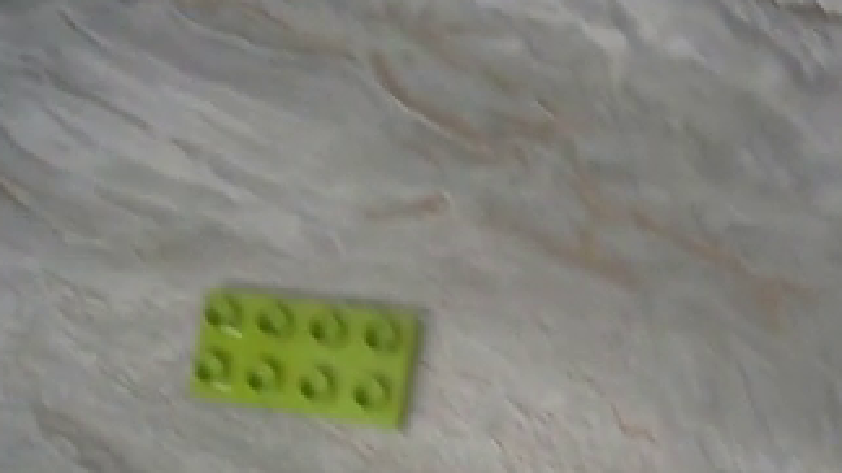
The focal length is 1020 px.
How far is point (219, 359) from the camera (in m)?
0.288
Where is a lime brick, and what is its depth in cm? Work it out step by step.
Location: (294, 354)
Opposite edges: (296, 410), (314, 300)
Size in pixels = √((314 − 296)² + (410 − 300)²) = 111 px
True size ≈ 3.1 cm
Distance = focal length × true size / size in pixels = 1020 × 3.1 / 111 = 28.5 cm
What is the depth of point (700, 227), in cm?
27.3
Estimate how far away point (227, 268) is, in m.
0.303
